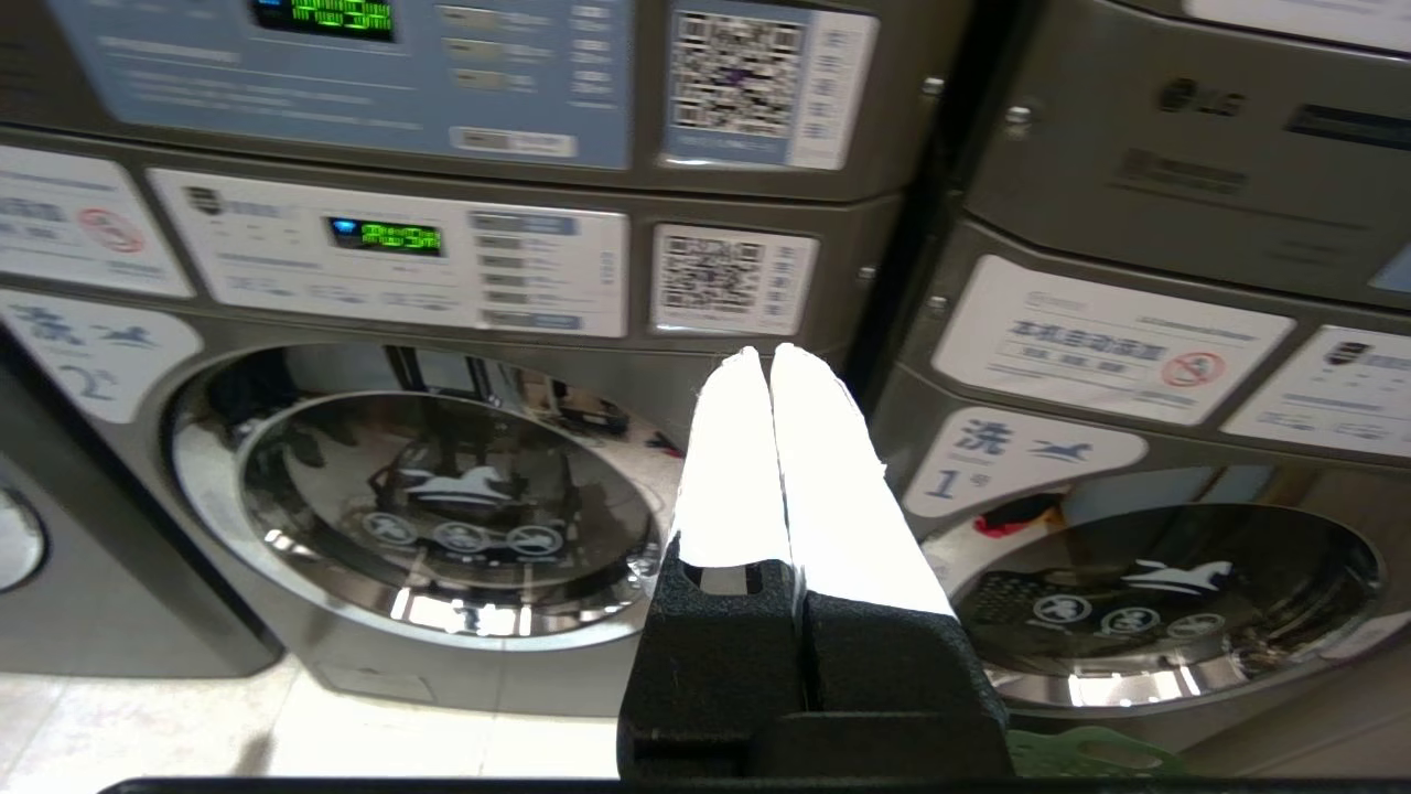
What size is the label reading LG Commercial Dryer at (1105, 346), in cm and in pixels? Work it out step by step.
Actual size: about 19.4 cm
Endpoints: (957, 315), (1245, 376)
Apparent size = sqrt((1245 - 957)^2 + (376 - 315)^2) = 294 px
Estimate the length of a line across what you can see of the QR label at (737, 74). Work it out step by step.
Actual size: about 6.6 cm
Endpoints: (672, 67), (798, 81)
Apparent size = sqrt((798 - 672)^2 + (81 - 67)^2) = 127 px
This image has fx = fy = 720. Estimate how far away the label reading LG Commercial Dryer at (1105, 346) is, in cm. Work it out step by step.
Depth = focal length * actual size / apparent size = 720 * 19.4 / 294 = 47.5 cm
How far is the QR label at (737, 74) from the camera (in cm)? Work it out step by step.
Depth = focal length * actual size / apparent size = 720 * 6.6 / 127 = 37.4 cm
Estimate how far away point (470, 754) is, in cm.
109.9
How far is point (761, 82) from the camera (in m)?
0.375
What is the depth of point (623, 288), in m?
0.476
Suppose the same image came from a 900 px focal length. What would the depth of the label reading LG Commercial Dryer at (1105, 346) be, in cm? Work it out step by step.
Depth = focal length * actual size / apparent size = 900 * 19.4 / 294 = 59.4 cm
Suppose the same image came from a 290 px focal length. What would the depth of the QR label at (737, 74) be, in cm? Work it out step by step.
Depth = focal length * actual size / apparent size = 290 * 6.6 / 127 = 15.1 cm
